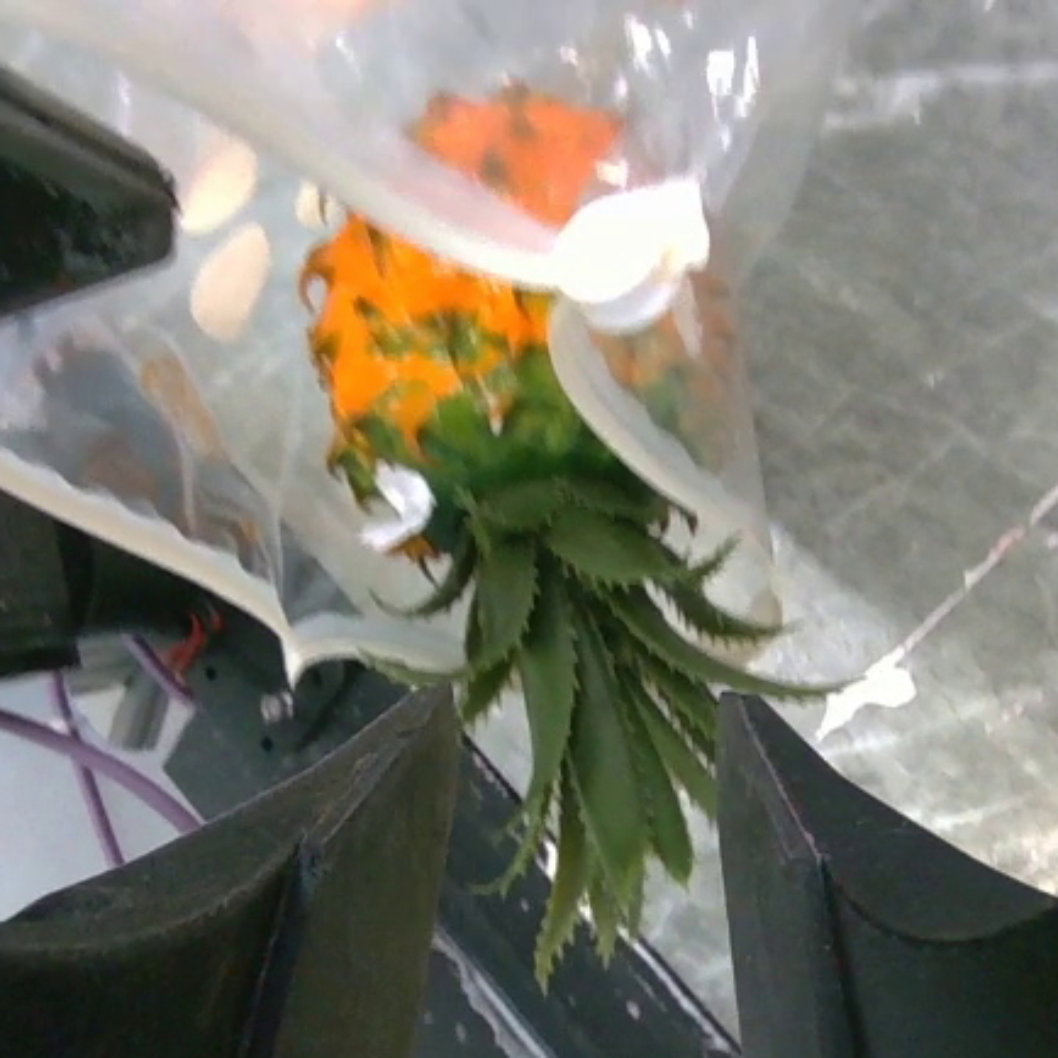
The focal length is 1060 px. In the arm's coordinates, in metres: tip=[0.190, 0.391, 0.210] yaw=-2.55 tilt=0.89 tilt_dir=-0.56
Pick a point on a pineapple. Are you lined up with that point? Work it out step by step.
Pineapple: at (569, 578)
Where the gripper would land if lowered vertically: (904, 594)
Gap right in the picture ≈ -0.036 m
Gap up in the picture ≈ 0.013 m
Picture right, in the arm's axes = (cos(yaw), sin(yaw)) = (cos(-2.55), sin(-2.55)) = (-0.830, -0.558)
Picture up, in the arm's axes = (-sin(yaw), cos(yaw)) = (0.558, -0.830)
Move = gap right × picture right + gap up × picture up = -0.036 × (-0.830, -0.558) + 0.013 × (0.558, -0.830) = (0.037, 0.009) m
New position = tip + move = (0.190, 0.391) + (0.037, 0.009) = (0.227, 0.400) m
Length of the move = √(0.037² + 0.009²) = 0.038 m
Lined up (within 0.02 m)? 0.038 ≥ 0.02, so no
